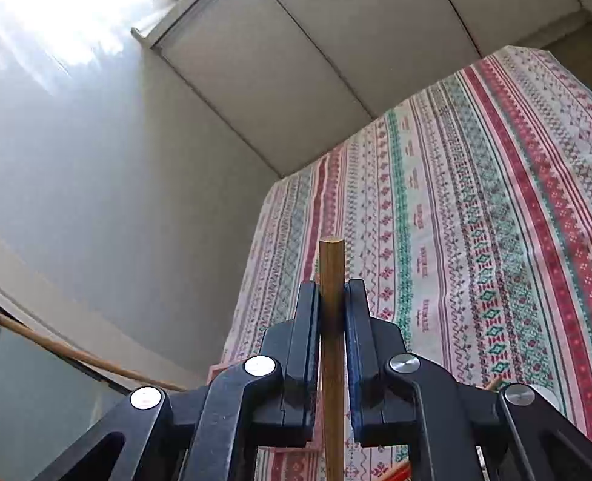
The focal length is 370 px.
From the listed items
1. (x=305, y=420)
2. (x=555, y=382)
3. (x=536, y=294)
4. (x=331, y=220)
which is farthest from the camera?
(x=331, y=220)

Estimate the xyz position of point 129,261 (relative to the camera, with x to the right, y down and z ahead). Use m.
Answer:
(-0.354, 0.051, 0.734)

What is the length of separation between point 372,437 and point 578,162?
0.389m

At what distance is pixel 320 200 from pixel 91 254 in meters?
0.463

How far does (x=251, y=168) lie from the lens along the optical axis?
1.230m

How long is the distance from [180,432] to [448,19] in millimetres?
1125

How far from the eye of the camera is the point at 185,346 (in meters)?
0.762

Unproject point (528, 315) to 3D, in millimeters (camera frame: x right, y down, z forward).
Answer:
(200, 72, 275)

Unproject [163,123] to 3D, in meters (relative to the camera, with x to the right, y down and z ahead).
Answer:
(-0.376, -0.315, 0.959)

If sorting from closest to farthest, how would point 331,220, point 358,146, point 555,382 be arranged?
point 555,382
point 331,220
point 358,146

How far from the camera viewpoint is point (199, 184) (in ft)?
3.274

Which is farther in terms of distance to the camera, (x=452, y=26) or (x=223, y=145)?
(x=223, y=145)

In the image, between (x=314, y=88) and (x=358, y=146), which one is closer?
(x=358, y=146)

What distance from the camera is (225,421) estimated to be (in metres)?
0.067

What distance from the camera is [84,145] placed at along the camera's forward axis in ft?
2.370

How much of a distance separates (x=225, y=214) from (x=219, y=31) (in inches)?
21.60

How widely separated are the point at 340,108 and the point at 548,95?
796 mm

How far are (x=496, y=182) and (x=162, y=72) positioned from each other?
3.354ft

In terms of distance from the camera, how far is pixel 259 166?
1.275 metres

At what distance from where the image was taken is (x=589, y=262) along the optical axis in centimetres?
25.2

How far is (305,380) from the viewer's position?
0.082 meters

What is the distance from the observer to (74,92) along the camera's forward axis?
73.3 centimetres
